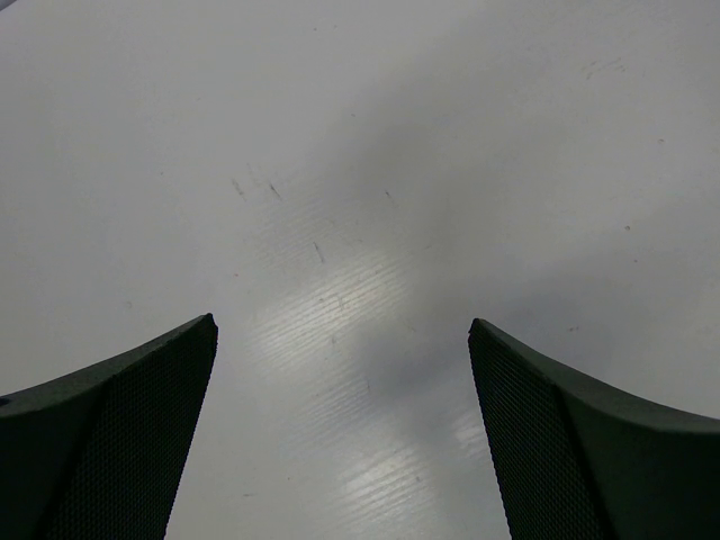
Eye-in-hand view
Which is nearer to us in this shot, the point at column 158, row 361 or the point at column 134, row 221?
The point at column 158, row 361.
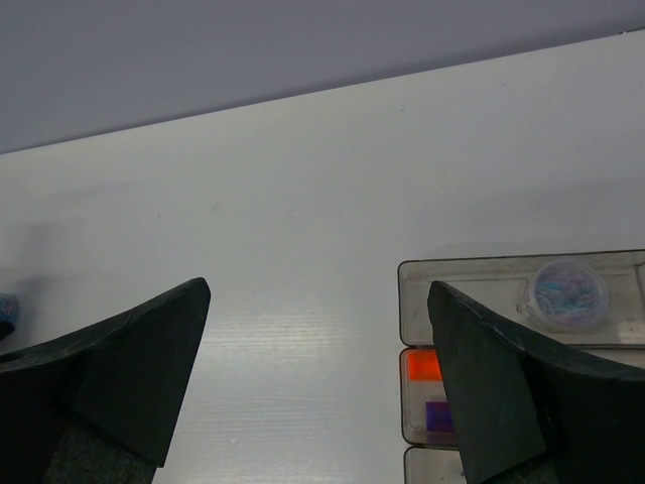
Which is nearer to us in this shot, the point at column 485, row 263 or the point at column 285, row 133?
The point at column 485, row 263.
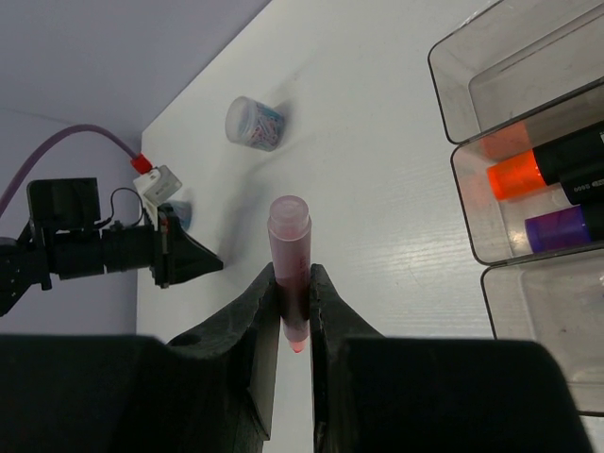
Which is nearer to us in this shot, the point at column 313, row 164 or the point at column 21, row 127?
The point at column 313, row 164.
